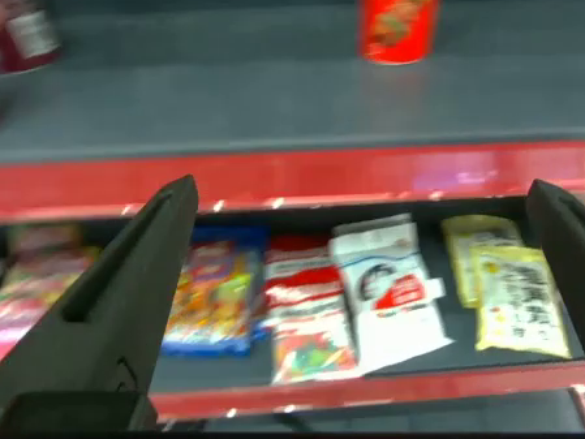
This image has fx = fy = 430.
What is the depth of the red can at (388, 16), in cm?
39.4
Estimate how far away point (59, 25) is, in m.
0.502
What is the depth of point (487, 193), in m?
0.326
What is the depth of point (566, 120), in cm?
32.9
